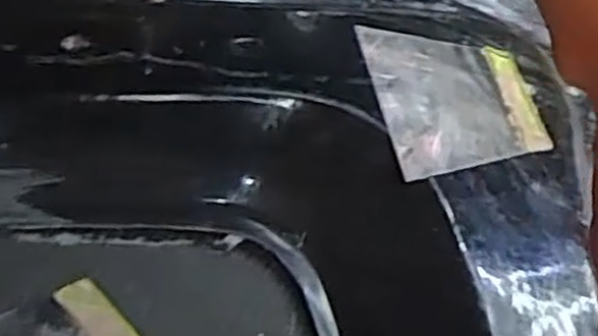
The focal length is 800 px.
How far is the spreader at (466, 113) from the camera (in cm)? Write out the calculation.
Opposite edges: (361, 26), (414, 182)
Physical span ≈ 9.7 cm
Span in pixels = √((414 - 361)² + (182 - 26)²) = 165 px
Distance from the camera = focal length · physical span / span in pixels = 800 · 9.7 / 165 = 47.0 cm
